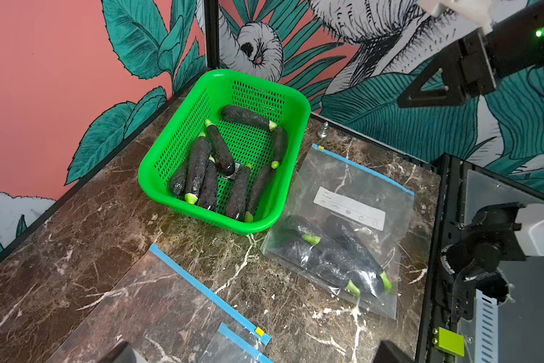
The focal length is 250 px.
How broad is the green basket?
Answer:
about 26.5 centimeters
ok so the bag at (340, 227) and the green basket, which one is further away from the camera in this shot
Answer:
the green basket
